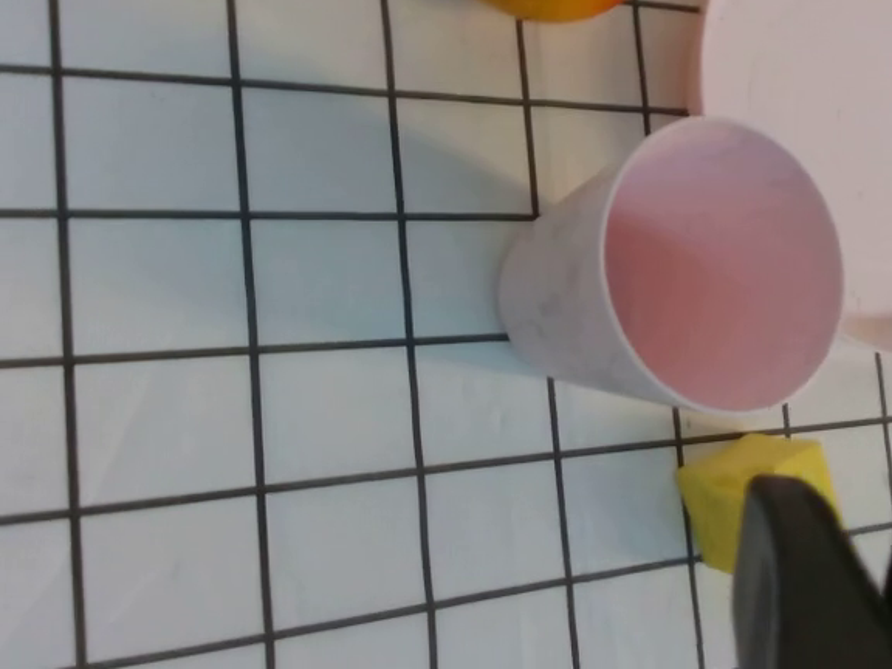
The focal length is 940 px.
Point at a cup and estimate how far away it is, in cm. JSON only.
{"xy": [679, 282], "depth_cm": 30.0}
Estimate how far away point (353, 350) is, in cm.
28.1
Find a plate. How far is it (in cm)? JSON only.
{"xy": [844, 45], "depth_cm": 37.5}
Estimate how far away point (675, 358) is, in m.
0.288
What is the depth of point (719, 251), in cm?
28.3
